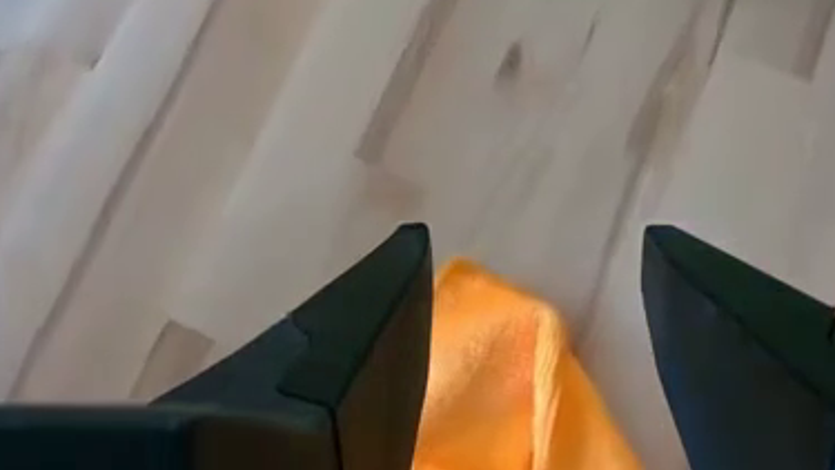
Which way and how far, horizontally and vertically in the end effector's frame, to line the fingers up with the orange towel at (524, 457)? Go 1 centimeter right and 16 centimeters down.
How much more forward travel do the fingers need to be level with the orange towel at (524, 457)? The orange towel at (524, 457): 12 centimeters.
